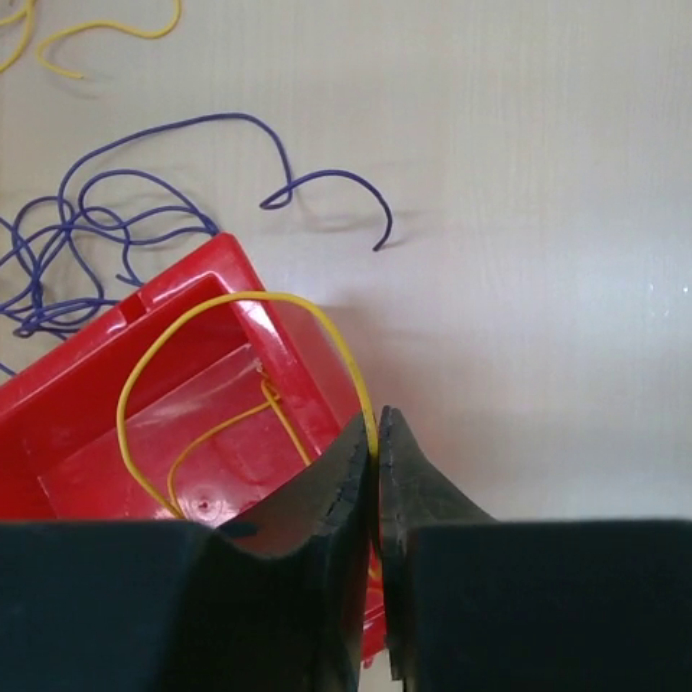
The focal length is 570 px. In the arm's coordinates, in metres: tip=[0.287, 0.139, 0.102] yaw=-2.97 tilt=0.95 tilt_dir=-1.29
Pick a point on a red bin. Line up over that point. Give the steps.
Red bin: at (36, 447)
Spot straight below the gripper: (417, 412)
Gap right in the picture ≈ -0.135 m
Gap up in the picture ≈ -0.010 m
Picture right, in the arm's axes = (cos(yaw), sin(yaw)) = (cos(-2.97), sin(-2.97)) = (-0.985, -0.171)
Picture up, in the arm's axes = (-sin(yaw), cos(yaw)) = (0.171, -0.985)
Move = gap right × picture right + gap up × picture up = -0.135 × (-0.985, -0.171) + (-0.010) × (0.171, -0.985) = (0.131, 0.033) m
New position = tip + move = (0.287, 0.139) + (0.131, 0.033) = (0.418, 0.172) m
Distance to move = √(0.131² + 0.033²) = 0.135 m
Lined up before the move (within 0.02 m)? 0.135 ≥ 0.02, so no
